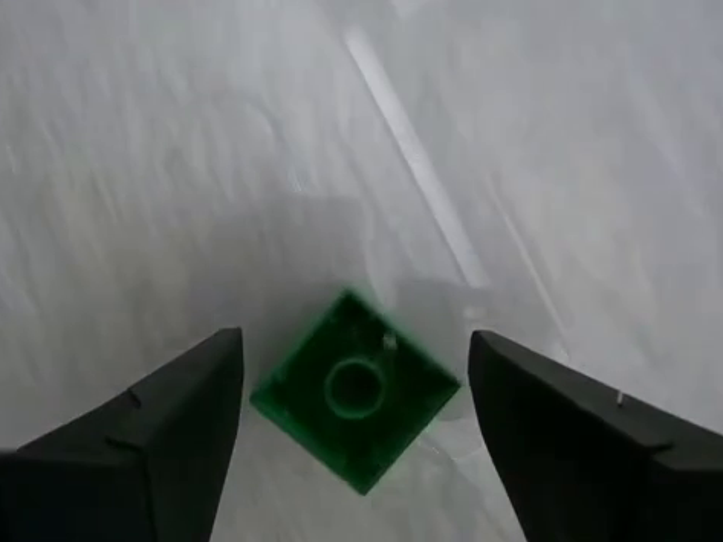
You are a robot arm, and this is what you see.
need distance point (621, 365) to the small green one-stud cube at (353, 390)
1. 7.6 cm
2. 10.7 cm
1.
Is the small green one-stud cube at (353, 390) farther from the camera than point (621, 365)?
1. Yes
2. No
2.
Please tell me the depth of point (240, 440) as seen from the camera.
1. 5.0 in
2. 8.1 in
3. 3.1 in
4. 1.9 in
1.
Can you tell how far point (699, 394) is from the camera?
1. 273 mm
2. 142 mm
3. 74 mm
2.
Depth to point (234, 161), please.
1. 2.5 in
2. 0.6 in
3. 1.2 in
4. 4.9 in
4.
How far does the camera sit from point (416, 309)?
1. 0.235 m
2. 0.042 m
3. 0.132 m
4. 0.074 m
3.
